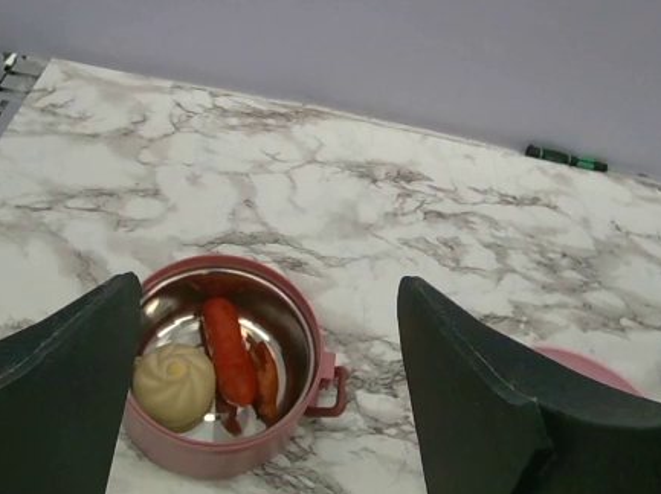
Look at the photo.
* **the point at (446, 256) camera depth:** 589mm
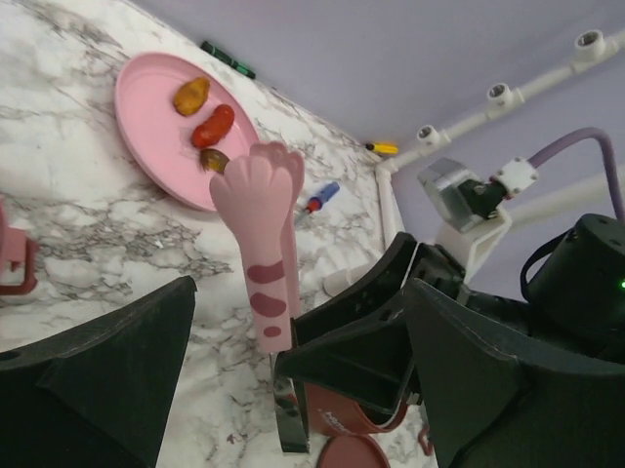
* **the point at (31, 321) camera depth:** 267mm
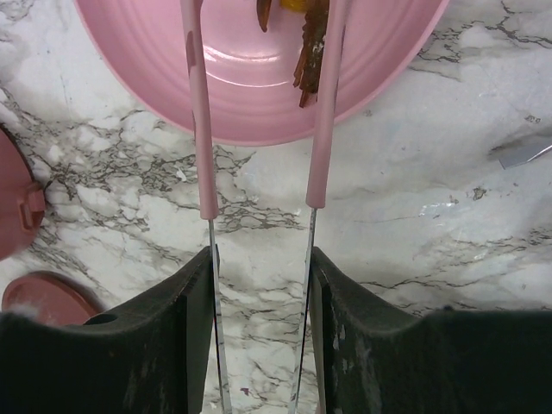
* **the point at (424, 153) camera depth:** 185mm
